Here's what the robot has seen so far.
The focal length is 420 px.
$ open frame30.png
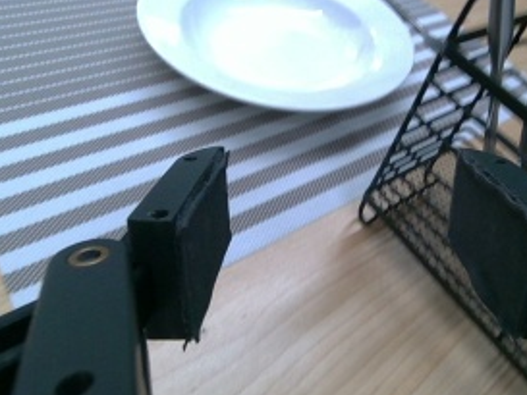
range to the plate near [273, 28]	358 mm
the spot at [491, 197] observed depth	83 mm
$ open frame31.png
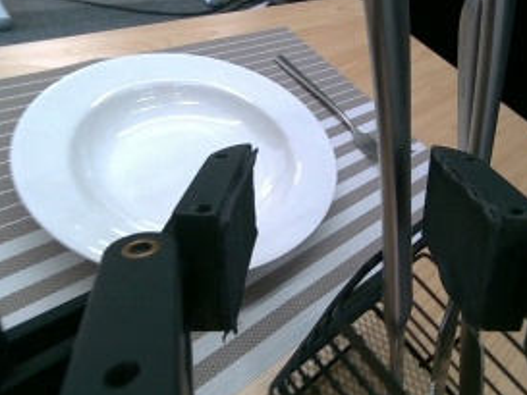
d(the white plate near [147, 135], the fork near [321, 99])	176 mm
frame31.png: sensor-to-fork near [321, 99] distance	413 mm
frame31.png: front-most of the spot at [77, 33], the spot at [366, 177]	the spot at [366, 177]
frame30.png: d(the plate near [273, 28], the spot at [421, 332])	272 mm
